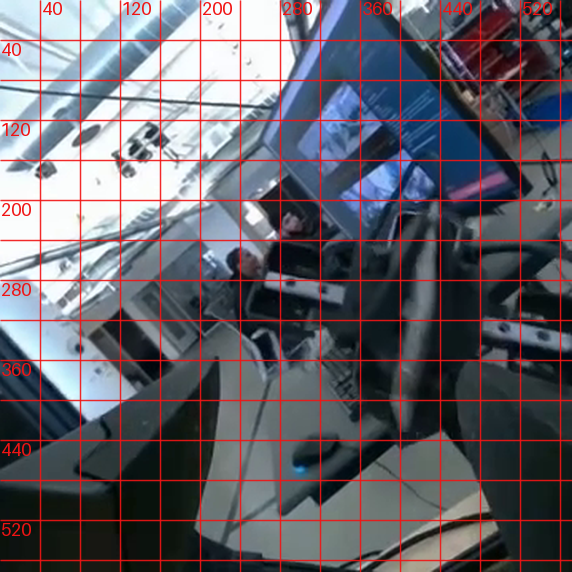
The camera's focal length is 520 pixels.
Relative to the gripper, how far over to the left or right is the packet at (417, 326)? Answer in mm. 52 mm right
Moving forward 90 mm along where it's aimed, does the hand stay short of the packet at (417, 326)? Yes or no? yes
